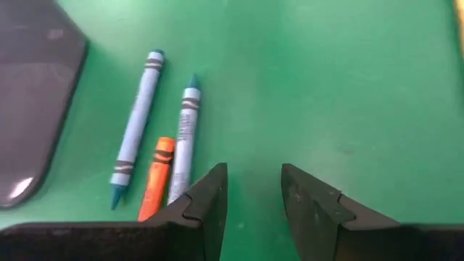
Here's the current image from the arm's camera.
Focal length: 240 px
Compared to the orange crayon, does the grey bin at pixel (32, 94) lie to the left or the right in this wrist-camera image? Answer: Left
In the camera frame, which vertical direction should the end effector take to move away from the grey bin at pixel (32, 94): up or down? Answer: Down
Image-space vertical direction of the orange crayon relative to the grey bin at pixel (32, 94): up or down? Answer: Down
